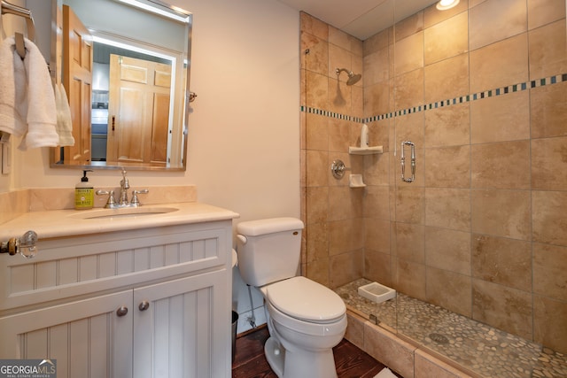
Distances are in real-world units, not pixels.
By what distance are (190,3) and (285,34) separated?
0.68 meters

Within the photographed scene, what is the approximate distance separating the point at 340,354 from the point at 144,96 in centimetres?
189

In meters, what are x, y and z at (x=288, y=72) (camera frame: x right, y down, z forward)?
(0.04, -0.87, 1.85)

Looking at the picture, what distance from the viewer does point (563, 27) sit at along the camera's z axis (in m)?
1.30

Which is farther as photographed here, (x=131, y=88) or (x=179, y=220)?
(x=131, y=88)

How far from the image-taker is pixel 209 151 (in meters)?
1.52

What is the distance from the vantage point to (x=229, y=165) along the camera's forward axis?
159cm

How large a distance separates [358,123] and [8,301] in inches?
91.7

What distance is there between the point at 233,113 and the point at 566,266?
207 centimetres

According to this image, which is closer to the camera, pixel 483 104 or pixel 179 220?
pixel 179 220

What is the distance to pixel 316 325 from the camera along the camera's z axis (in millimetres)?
1123

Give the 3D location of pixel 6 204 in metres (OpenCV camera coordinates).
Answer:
(-0.95, 0.05, 0.85)

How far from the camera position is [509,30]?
149 cm

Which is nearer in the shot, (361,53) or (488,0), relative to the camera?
(488,0)

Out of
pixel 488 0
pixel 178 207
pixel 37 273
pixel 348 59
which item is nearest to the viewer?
pixel 37 273

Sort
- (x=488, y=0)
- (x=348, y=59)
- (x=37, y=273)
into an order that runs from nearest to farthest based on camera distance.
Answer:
(x=37, y=273), (x=488, y=0), (x=348, y=59)

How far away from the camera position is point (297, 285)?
1450 mm

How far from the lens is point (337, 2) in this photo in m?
1.80

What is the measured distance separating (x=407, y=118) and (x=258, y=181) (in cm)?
132

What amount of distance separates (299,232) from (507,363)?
1.26 meters

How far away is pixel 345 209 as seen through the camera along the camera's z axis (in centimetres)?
217

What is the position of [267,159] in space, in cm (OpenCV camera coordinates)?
(-12, -21, 175)

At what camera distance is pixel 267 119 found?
68.8 inches
